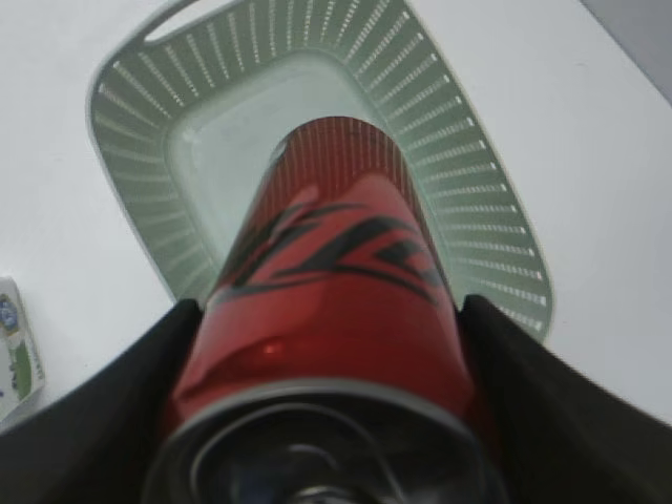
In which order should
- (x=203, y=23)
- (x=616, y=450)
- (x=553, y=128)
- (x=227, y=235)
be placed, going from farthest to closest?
(x=553, y=128)
(x=227, y=235)
(x=203, y=23)
(x=616, y=450)

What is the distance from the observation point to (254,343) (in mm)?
72

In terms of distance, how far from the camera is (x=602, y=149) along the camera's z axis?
0.335 m

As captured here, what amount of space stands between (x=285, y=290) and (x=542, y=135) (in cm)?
29.2

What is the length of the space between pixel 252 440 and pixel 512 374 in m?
0.045

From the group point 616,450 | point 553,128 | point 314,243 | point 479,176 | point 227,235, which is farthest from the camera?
point 553,128

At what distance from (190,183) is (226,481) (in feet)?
0.791

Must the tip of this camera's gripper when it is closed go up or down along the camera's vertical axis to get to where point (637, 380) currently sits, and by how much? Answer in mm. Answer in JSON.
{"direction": "down", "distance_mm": 73}

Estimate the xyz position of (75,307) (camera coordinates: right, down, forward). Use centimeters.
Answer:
(-14.6, 4.1, 28.8)

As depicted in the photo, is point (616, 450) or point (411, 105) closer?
point (616, 450)

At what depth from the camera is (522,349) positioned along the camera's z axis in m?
0.094

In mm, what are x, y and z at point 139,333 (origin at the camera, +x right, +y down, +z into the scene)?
(-113, 57, 294)

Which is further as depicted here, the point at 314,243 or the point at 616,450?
the point at 314,243

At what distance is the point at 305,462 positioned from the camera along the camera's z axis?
2.79 inches

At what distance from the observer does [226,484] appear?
0.074 metres

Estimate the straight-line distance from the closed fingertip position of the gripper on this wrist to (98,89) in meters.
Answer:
0.165

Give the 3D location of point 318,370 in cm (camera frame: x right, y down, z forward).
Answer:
(-0.3, 1.8, 6.8)

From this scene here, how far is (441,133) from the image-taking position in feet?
0.889

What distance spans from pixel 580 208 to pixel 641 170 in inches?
1.94

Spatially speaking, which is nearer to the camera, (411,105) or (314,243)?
(314,243)

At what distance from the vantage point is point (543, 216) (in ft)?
1.081

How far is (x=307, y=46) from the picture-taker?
0.972 ft

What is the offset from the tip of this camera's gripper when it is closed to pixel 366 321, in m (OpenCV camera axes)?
(0.005, -0.012, -0.046)

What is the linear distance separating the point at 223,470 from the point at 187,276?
18.5 cm

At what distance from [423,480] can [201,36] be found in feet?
0.744

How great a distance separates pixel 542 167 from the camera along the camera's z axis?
0.329 meters

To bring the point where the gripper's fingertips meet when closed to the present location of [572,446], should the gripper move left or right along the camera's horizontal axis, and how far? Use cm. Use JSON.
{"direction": "right", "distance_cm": 3.2}
